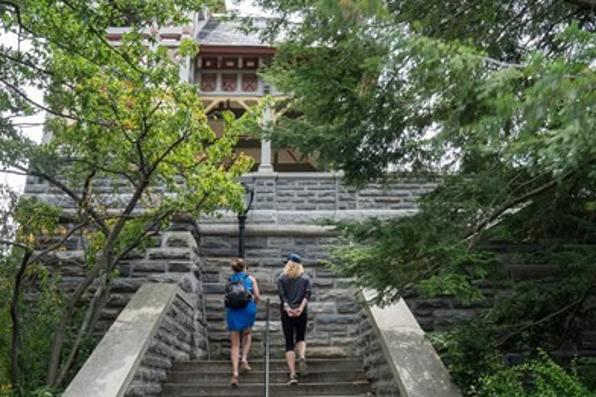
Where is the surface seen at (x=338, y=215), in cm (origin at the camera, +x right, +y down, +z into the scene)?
(77, 32, 1183)

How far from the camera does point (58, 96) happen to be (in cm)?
704

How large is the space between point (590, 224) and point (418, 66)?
3.52 metres

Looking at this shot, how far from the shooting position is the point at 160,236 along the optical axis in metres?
9.16

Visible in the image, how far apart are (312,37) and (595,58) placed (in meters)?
1.82

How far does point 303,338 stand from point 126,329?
2169 mm

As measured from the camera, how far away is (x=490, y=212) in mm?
4444

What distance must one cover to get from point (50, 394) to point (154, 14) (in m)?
4.07

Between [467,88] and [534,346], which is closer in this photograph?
[467,88]

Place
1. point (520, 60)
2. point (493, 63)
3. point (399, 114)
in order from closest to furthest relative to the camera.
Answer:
point (493, 63), point (399, 114), point (520, 60)

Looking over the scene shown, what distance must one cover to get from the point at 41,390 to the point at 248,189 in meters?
6.54

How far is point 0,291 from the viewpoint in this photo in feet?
22.3

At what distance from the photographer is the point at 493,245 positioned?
869cm

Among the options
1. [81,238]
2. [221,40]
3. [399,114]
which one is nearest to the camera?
[399,114]

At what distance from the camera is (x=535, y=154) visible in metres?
2.77

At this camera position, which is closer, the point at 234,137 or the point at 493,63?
the point at 493,63

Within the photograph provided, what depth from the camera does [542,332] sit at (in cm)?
585

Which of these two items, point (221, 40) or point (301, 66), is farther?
point (221, 40)

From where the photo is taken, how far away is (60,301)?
770 cm

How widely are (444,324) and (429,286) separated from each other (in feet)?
15.3

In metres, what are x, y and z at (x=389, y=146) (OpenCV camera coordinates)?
(0.81, -0.46, 5.38)

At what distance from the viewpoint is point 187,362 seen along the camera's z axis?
7.97m

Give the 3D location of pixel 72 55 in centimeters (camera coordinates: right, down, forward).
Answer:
(-253, -160, 666)
